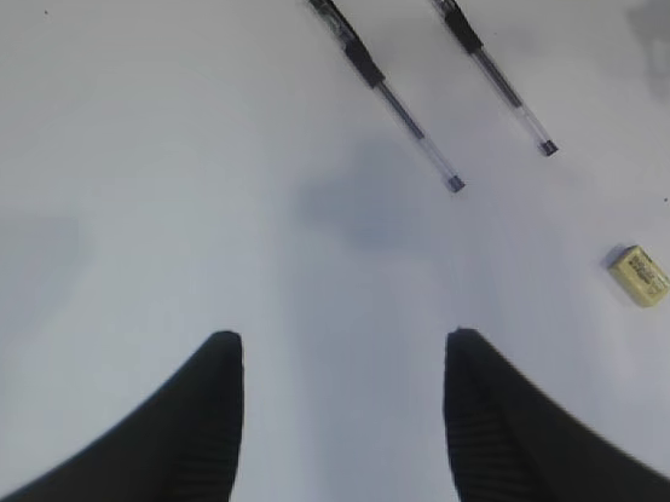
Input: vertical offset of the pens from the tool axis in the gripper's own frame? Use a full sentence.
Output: Aligning the fingers with the pens, as seen in the wrist camera, takes a vertical move of 1.2 centimetres up.
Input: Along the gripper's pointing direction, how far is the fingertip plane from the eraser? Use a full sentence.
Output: Along the tool axis, the eraser sits beyond the tool tip by 22.8 centimetres.
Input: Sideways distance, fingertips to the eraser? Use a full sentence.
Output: The sideways correction needed to align the end effector with the eraser is 18.4 centimetres to the right.
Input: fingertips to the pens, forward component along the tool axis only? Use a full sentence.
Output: In the pointing direction, the distance still to close between the jaws and the pens is 27.4 centimetres.
